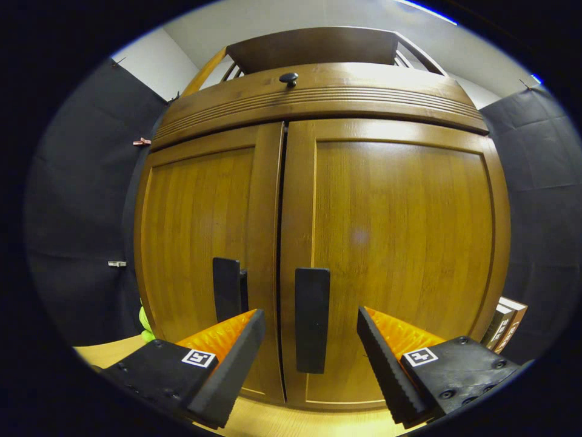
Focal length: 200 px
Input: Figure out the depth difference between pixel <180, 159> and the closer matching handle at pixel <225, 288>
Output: 74 millimetres
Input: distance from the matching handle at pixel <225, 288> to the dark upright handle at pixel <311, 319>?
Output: 90 millimetres
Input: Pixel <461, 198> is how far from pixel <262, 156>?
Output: 232 millimetres
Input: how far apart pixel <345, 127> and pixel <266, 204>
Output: 133 millimetres
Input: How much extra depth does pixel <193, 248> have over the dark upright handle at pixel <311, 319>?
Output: 80 millimetres
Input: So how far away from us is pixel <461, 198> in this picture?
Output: 148 millimetres
